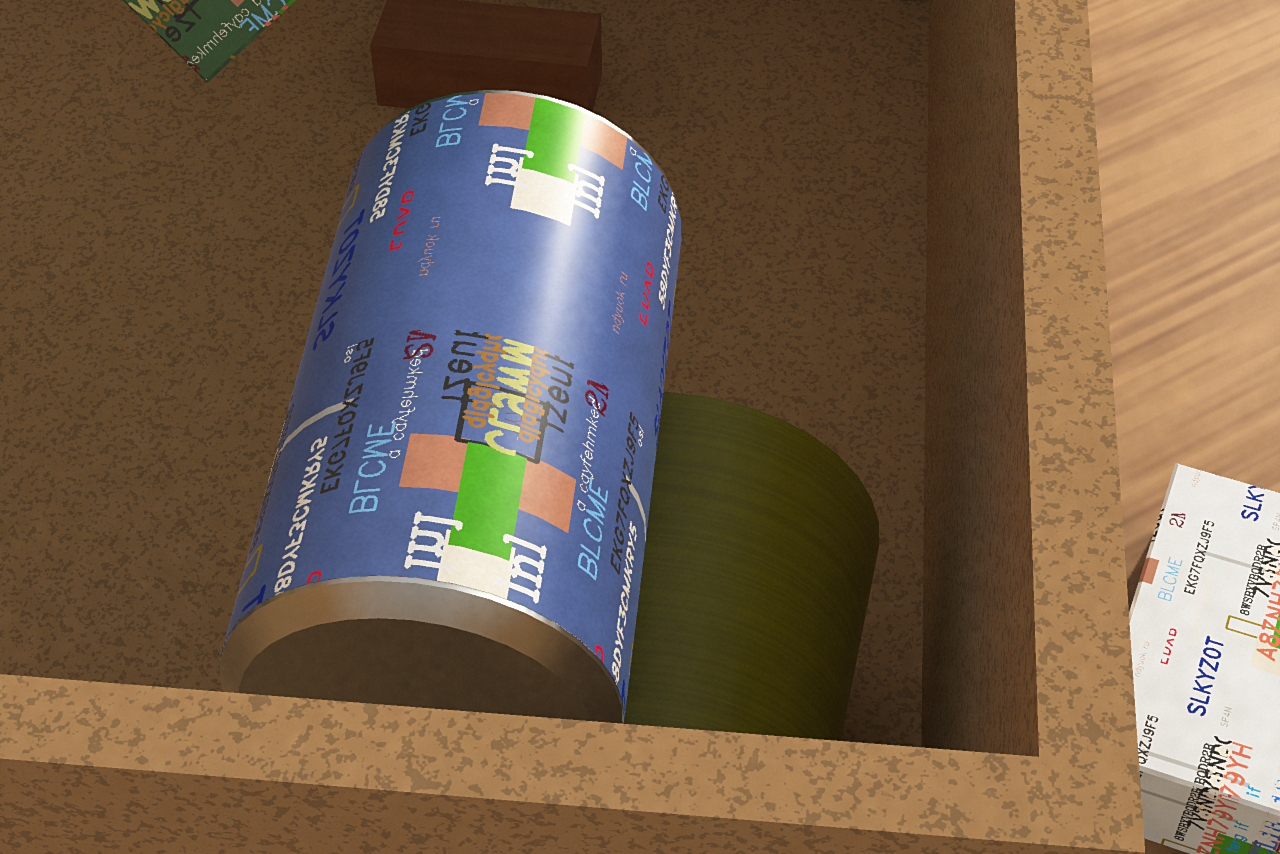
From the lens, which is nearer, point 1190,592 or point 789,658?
point 789,658

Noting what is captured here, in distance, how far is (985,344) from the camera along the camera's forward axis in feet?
1.273

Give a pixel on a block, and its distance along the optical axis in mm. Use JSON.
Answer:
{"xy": [484, 51], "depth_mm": 596}

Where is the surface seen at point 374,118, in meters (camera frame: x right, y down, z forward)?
(-0.077, -0.089, 0.611)

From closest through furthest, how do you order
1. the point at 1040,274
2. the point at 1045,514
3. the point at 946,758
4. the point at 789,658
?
the point at 946,758, the point at 1045,514, the point at 1040,274, the point at 789,658

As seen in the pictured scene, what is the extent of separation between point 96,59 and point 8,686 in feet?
1.254

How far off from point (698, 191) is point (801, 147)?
3.5 centimetres

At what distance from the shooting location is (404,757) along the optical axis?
0.276 meters

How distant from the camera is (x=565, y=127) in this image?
389mm

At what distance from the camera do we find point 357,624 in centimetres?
32.1

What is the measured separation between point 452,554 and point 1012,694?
0.086m

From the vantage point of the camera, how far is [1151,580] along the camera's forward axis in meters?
0.473

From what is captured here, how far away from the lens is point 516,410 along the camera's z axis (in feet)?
1.128

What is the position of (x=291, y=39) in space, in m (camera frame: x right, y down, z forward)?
(-0.105, -0.116, 0.635)

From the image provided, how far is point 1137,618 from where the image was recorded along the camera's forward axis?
466mm

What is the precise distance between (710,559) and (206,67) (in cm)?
13.5

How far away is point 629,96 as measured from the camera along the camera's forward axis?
617 mm

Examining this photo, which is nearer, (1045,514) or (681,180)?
(1045,514)
